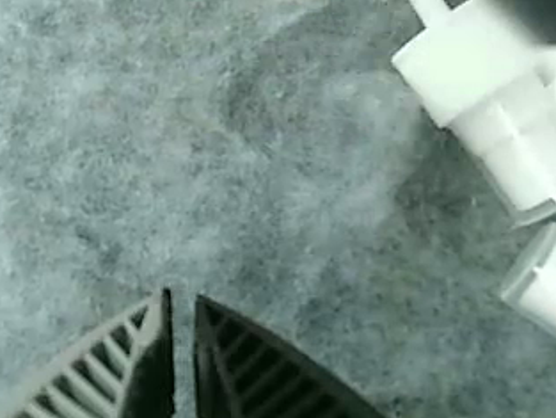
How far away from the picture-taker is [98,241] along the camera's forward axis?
0.15 m

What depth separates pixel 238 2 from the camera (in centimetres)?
15.7

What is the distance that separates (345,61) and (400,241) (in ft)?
0.12

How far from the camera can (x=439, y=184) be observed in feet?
0.49

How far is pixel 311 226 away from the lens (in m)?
0.15

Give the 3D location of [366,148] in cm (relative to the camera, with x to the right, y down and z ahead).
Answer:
(1.7, -1.1, 15.0)

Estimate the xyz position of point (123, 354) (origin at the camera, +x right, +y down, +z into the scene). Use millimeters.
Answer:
(-22, 21, 115)

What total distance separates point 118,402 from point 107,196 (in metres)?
0.05

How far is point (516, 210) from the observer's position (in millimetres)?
145

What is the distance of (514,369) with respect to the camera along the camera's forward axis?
0.465 ft

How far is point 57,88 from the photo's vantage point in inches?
6.02

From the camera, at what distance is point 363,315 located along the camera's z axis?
0.471ft

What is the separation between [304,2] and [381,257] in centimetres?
5.2

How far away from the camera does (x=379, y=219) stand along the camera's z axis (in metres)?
0.15

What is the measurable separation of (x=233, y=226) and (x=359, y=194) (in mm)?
24

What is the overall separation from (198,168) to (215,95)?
0.048ft

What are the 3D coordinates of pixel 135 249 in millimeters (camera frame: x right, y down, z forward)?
(-26, 8, 146)

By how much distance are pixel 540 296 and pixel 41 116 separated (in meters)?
0.10
